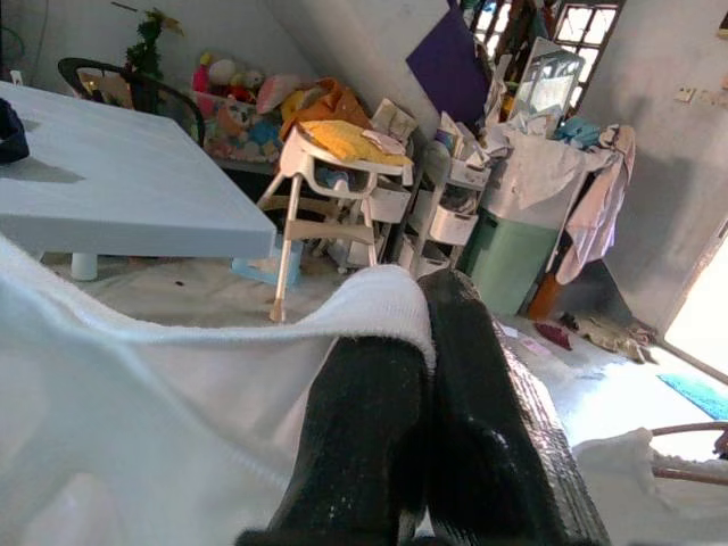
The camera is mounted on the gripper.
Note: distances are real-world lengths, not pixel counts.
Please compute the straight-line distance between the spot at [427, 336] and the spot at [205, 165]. 34.7 in
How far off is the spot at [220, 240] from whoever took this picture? 24.3 in
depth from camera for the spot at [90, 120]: 36.5 in
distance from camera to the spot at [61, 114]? 35.6 in
